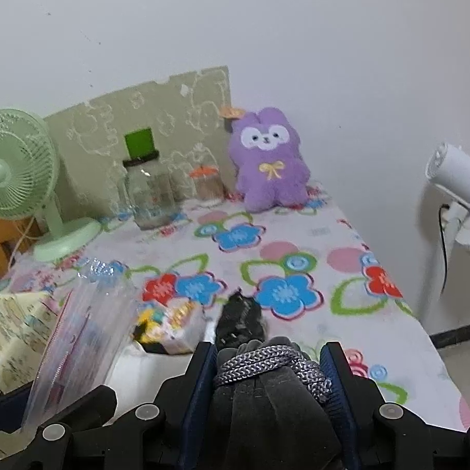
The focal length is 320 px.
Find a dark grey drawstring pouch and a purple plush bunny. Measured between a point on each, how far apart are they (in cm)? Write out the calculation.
Dark grey drawstring pouch: at (269, 433), depth ~ 8.5 cm
Purple plush bunny: at (274, 173), depth ~ 54.3 cm
Gap in the image plane ~ 21.8 cm
Depth gap = 54.3 - 8.5 = 45.8 cm
Distance = sqrt(gap in the image plane**2 + depth gap**2) = sqrt(21.8**2 + 45.8**2) = 50.7 cm
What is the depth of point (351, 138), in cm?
65.4
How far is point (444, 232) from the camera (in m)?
0.62
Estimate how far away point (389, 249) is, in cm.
81.6
